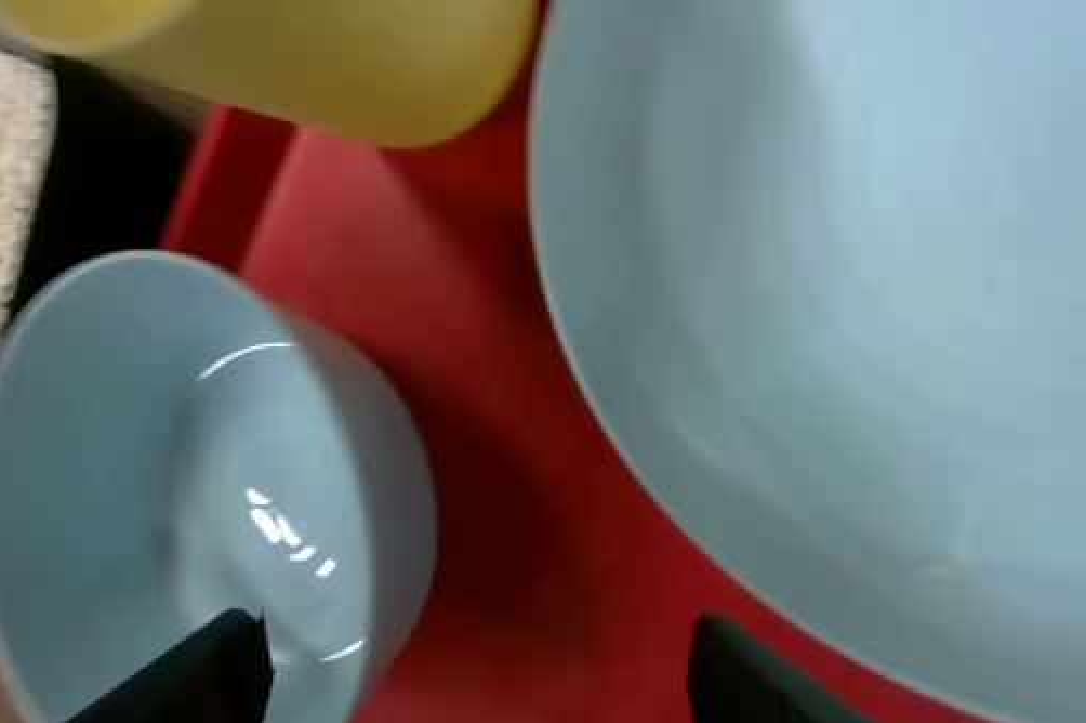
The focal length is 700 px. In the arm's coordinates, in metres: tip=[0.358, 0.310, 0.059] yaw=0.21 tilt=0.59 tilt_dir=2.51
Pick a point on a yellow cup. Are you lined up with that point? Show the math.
Yellow cup: at (390, 72)
Where the gripper would land: (591, 549)
Offset right in the picture ≈ -0.022 m
Offset up in the picture ≈ 0.088 m
Picture right, in the arm's axes = (cos(yaw), sin(yaw)) = (cos(0.21), sin(0.21)) = (0.978, 0.208)
Picture up, in the arm's axes = (-sin(yaw), cos(yaw)) = (-0.208, 0.978)
Move = offset right · picture right + offset up · picture up = -0.022 · (0.978, 0.208) + 0.088 · (-0.208, 0.978) = (-0.040, 0.081) m
Target = tip + move = (0.358, 0.310) + (-0.040, 0.081) = (0.318, 0.391) m
Length of the move = √((-0.040)² + 0.081²) = 0.090 m
Lined up (within 0.02 m)? 0.090 ≥ 0.02, so no
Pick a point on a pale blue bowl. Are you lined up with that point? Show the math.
Pale blue bowl: at (200, 483)
Where the gripper would land: (591, 549)
Offset right in the picture ≈ -0.115 m
Offset up in the picture ≈ 0.006 m
Picture right, in the arm's axes = (cos(yaw), sin(yaw)) = (cos(0.21), sin(0.21)) = (0.978, 0.208)
Picture up, in the arm's axes = (-sin(yaw), cos(yaw)) = (-0.208, 0.978)
Move = offset right · picture right + offset up · picture up = -0.115 · (0.978, 0.208) + 0.006 · (-0.208, 0.978) = (-0.114, -0.018) m
Target = tip + move = (0.358, 0.310) + (-0.114, -0.018) = (0.244, 0.292) m
Length of the move = √((-0.114)² + (-0.018)²) = 0.115 m
Lined up (within 0.02 m)? 0.115 ≥ 0.02, so no
